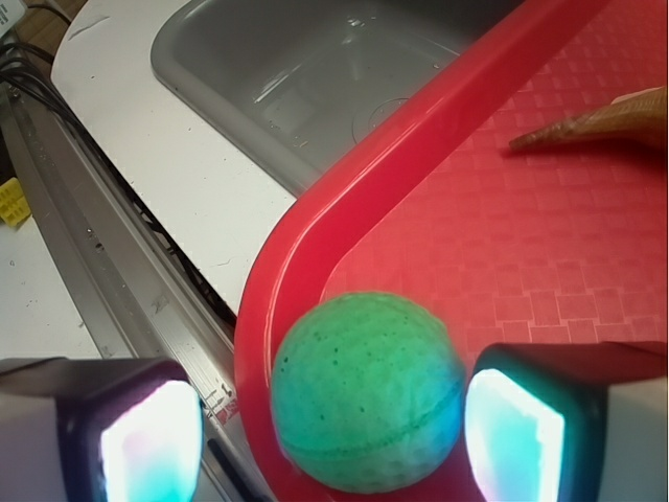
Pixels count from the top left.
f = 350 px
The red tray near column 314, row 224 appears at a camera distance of 102 mm.
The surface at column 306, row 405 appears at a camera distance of 64 mm.
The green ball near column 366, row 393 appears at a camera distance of 61 mm.
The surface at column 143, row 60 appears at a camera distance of 191 mm.
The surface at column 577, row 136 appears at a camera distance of 99 mm.
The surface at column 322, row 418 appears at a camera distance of 62 mm.
